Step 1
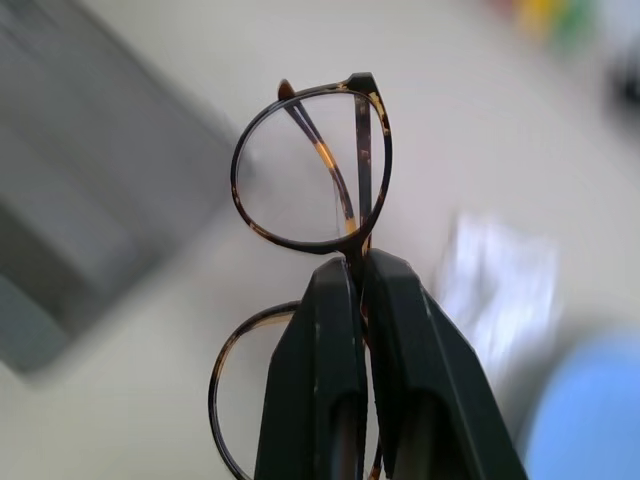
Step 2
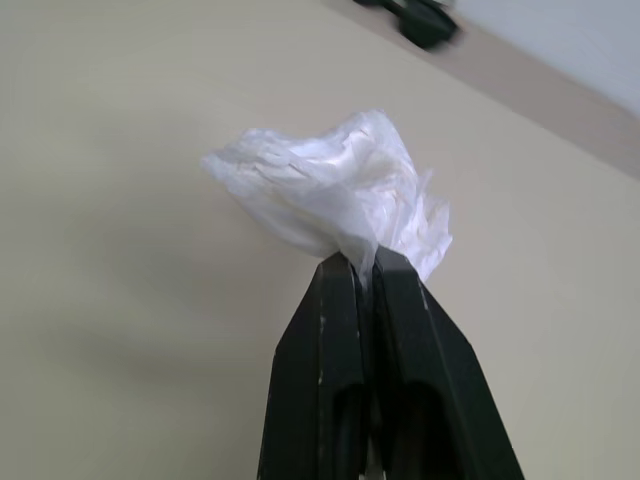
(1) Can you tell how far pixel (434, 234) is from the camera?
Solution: approx. 116 mm
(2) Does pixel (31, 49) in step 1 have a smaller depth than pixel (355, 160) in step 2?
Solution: no
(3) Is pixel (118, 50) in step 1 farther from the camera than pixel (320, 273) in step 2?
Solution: yes
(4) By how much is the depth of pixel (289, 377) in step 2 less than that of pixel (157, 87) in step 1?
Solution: 139 mm
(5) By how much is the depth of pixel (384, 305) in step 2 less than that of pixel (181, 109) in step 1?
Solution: 128 mm
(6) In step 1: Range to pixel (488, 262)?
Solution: approx. 219 mm
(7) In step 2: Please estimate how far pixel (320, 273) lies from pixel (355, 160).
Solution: approx. 42 mm
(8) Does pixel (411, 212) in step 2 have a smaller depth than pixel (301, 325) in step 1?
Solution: no
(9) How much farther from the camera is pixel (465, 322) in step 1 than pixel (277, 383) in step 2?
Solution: 137 mm
